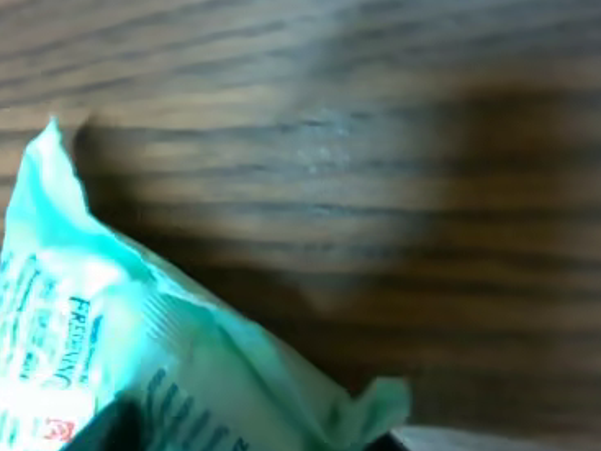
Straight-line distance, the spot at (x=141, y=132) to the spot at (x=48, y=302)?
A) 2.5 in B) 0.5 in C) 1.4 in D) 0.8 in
C)
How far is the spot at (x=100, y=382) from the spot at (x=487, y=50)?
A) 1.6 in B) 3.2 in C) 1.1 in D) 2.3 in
B)
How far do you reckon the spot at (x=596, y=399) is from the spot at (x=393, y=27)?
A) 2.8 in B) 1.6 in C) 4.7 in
A)
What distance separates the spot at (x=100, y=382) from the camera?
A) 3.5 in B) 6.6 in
A)
